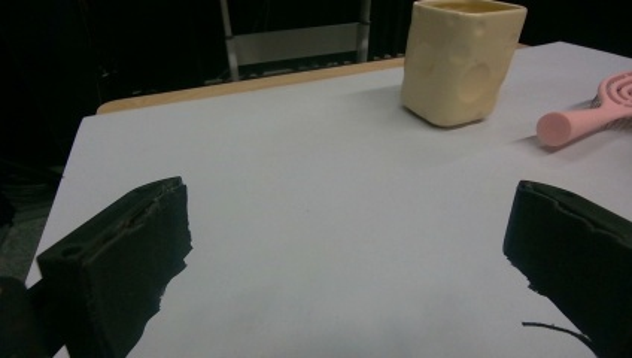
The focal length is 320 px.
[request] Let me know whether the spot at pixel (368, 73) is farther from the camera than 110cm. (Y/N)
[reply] N.
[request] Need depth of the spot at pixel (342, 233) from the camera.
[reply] 22.3cm.
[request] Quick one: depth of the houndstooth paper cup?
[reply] No houndstooth paper cup in view, so I can't say.
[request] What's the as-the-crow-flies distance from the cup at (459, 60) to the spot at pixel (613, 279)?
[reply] 27.3cm.
